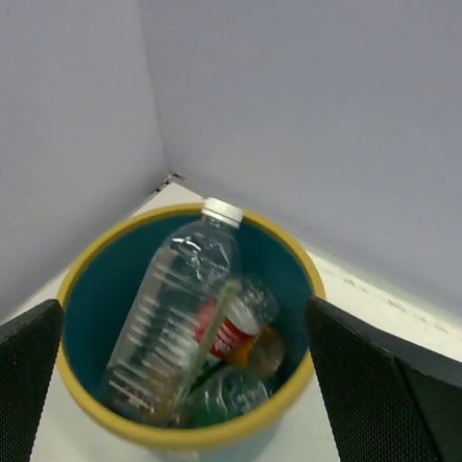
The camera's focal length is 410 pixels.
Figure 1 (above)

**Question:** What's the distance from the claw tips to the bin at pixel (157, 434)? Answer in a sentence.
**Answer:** I estimate 19.5 cm.

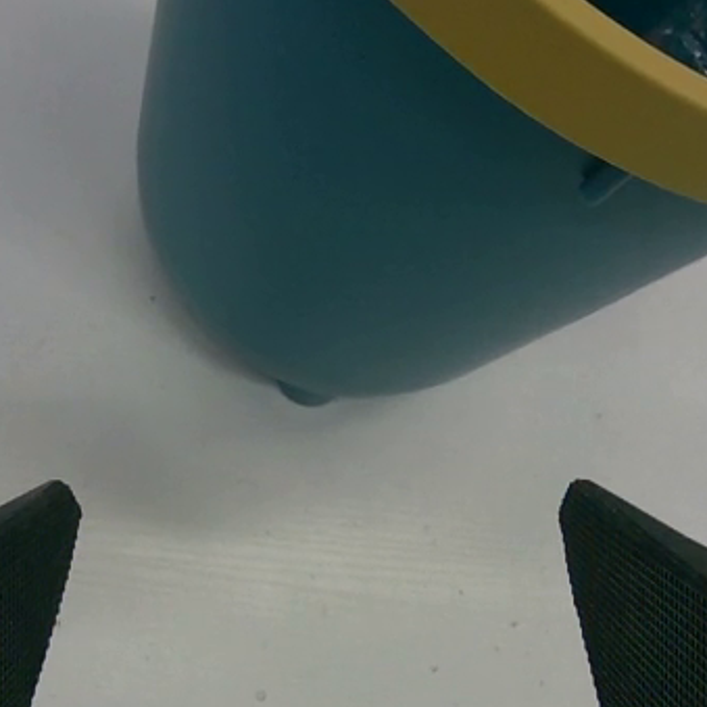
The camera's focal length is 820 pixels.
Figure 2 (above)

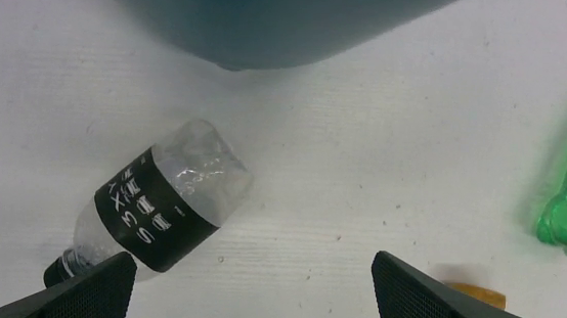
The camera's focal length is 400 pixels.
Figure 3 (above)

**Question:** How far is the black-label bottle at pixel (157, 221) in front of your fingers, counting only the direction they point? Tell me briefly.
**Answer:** The black-label bottle at pixel (157, 221): 5.7 cm.

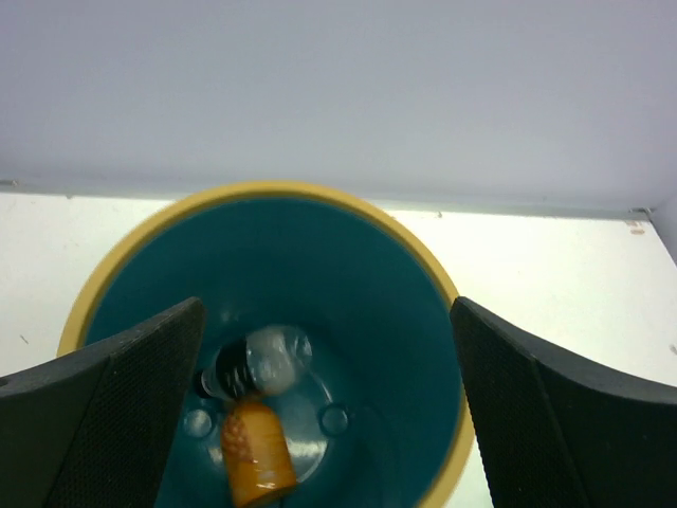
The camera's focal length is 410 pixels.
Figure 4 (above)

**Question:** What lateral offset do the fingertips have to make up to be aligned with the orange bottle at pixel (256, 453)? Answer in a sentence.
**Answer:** I'd say 7.0 cm to the left.

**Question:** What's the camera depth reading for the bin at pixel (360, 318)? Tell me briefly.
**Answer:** Estimated at 39.1 cm.

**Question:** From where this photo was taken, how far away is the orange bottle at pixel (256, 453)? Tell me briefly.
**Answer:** About 36.0 cm.

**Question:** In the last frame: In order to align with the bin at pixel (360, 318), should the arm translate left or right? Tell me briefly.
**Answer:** From what I can see, right.

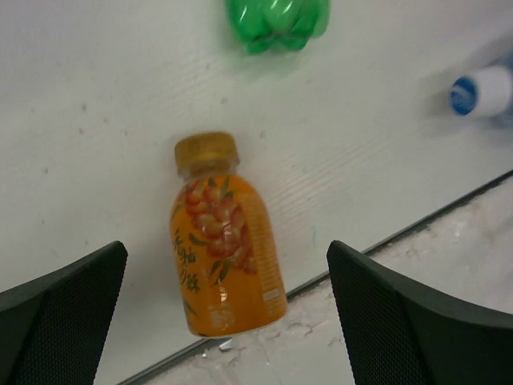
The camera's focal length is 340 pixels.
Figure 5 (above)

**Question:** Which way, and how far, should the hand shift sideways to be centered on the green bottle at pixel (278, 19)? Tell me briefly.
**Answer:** Looks like 3.0 cm to the right.

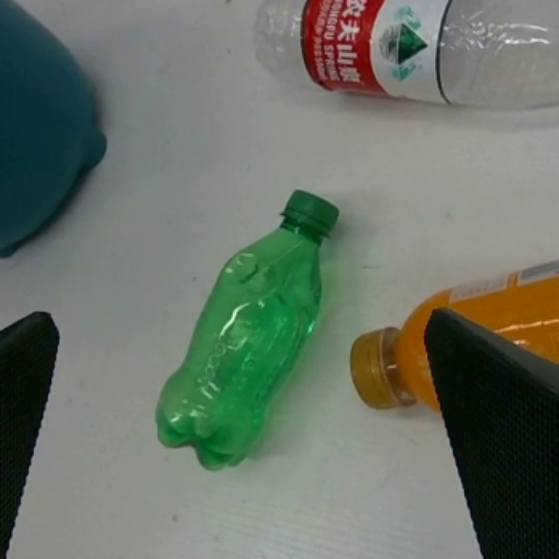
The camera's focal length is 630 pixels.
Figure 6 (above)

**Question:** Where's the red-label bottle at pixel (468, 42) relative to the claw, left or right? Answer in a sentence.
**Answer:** It's right for the red-label bottle at pixel (468, 42).

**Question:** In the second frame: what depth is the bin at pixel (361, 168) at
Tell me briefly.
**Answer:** Roughly 20.7 cm from the viewpoint.

